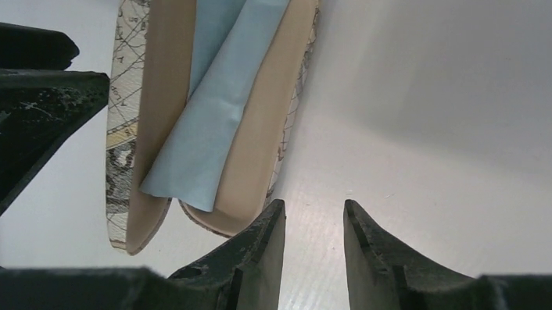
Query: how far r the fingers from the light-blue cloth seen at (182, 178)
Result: about 0.077 m
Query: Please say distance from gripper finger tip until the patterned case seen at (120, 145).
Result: about 0.086 m
